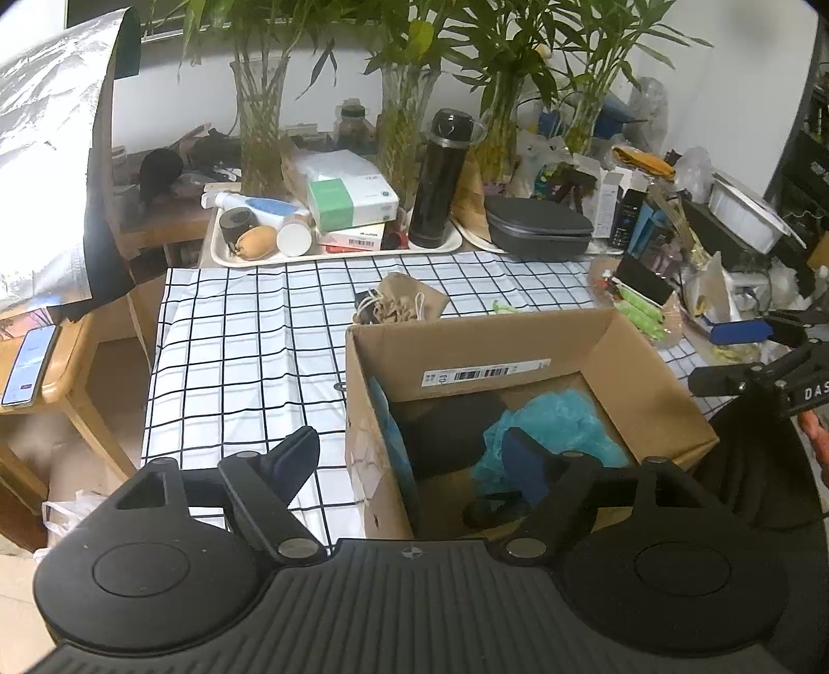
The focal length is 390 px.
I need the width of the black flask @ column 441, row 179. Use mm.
62mm.

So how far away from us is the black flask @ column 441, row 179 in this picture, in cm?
57.1cm.

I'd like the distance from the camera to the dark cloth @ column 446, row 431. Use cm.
32.9cm.

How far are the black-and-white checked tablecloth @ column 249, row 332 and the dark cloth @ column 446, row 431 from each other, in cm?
28.5cm.

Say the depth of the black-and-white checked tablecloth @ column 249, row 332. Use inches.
18.1in.

